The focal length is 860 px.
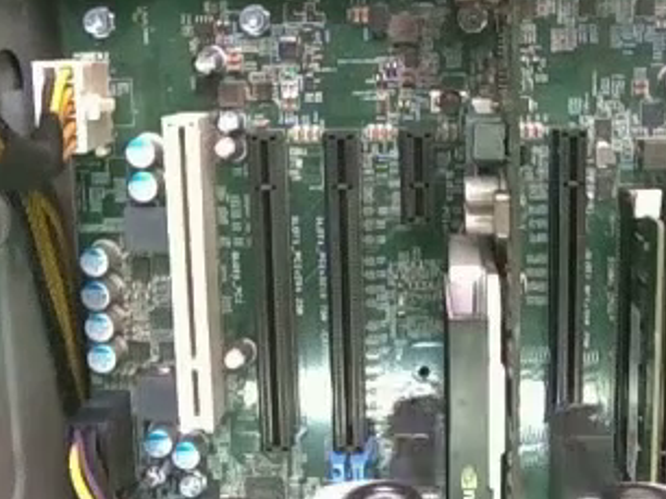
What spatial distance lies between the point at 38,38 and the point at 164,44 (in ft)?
0.11

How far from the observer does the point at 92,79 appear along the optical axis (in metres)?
0.23

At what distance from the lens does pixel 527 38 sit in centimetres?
22.2

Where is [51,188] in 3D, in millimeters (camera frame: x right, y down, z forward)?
(-70, -16, 225)

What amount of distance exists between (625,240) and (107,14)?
0.15 m

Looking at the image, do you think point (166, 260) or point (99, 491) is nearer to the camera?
point (99, 491)

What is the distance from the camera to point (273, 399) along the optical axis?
25.0 cm

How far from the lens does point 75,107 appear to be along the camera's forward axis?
0.22 m

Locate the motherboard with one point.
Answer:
(621, 83)

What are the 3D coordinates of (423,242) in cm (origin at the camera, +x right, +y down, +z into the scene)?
(2.5, -0.2, 23.8)

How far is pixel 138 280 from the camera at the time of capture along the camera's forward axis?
247 mm

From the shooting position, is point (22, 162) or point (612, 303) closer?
point (22, 162)

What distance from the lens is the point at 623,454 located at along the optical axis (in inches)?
9.51

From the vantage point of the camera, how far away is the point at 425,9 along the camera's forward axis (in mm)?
224

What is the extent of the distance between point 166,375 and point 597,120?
0.456 feet

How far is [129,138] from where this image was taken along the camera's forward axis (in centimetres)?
24.0

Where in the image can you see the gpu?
(475, 454)

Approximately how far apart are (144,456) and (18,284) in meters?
0.06

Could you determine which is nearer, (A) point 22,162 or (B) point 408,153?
(A) point 22,162
